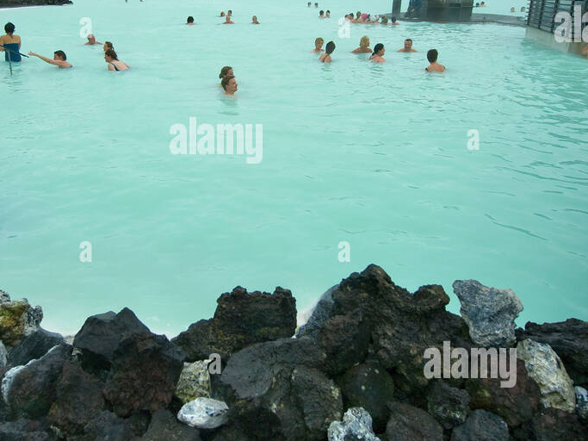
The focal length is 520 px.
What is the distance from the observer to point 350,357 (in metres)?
3.54

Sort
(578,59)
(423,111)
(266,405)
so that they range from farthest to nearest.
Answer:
1. (578,59)
2. (423,111)
3. (266,405)

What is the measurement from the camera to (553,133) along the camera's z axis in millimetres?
10506

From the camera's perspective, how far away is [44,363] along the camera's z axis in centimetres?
327

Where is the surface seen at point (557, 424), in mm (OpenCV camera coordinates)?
(1400, 1095, 3206)

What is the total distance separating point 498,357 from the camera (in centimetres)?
364

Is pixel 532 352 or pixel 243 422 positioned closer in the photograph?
pixel 243 422

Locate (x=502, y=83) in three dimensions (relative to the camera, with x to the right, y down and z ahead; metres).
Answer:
(5.44, -3.72, 14.74)

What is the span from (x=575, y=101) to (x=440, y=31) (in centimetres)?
1354

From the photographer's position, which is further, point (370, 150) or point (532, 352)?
point (370, 150)

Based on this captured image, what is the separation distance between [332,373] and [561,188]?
588cm

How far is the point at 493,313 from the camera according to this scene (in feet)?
13.0

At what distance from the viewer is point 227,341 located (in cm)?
375

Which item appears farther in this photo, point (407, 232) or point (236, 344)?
point (407, 232)

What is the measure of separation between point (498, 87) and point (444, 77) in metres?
1.52

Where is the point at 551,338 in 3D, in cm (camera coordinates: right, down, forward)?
(169, 77, 391)

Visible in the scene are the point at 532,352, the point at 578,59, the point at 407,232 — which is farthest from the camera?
the point at 578,59

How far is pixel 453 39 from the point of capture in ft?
74.1

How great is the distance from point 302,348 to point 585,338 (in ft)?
6.30

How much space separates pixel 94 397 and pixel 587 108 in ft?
40.2

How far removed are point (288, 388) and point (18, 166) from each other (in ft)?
22.2

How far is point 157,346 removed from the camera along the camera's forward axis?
326 centimetres

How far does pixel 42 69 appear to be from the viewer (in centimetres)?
1508
